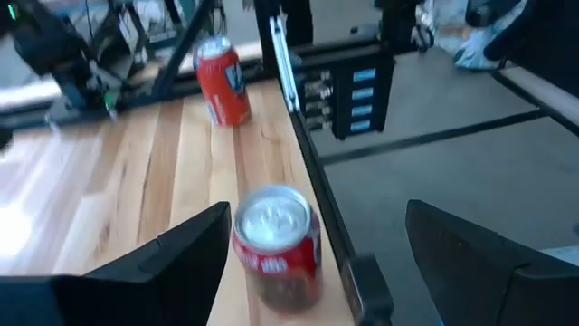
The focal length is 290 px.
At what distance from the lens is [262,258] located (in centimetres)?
19.6

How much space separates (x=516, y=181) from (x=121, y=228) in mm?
1618

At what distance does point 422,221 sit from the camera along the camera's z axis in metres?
0.093

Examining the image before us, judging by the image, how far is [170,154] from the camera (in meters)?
0.456

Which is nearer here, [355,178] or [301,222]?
[301,222]

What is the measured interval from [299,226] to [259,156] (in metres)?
0.242

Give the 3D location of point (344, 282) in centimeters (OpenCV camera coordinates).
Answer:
(5.0, 11.2, 27.7)

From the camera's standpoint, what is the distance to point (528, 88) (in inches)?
71.04

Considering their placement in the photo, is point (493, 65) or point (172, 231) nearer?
point (172, 231)

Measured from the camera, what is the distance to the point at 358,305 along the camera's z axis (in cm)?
23.5

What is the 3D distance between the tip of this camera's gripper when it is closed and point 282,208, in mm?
106

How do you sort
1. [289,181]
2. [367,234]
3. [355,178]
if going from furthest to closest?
[355,178] → [367,234] → [289,181]

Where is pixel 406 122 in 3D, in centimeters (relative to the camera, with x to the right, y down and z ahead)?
(68.1, -25.2, 173.0)

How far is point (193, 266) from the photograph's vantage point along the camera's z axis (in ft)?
0.240

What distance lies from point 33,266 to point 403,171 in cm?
143.5

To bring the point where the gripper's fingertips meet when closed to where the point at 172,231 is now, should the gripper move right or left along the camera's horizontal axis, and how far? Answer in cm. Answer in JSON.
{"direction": "left", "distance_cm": 4.2}

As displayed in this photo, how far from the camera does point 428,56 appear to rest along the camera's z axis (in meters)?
2.227

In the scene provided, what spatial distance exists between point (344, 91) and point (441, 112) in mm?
1417

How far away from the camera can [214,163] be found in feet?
1.414

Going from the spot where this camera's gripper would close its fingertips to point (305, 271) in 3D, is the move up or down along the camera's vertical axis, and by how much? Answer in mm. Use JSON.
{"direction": "down", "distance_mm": 57}

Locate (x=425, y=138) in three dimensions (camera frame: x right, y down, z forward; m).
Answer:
(0.745, -0.151, 1.623)

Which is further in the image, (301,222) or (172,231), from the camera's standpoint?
(301,222)

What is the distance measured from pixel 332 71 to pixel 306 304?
44.3 cm

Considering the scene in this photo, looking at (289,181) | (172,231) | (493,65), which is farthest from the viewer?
(493,65)

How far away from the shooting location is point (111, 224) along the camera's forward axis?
374 mm

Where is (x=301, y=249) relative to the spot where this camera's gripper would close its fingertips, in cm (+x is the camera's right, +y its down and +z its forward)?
(-0.3, 3.8, 8.9)

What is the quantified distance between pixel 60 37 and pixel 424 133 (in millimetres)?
1639
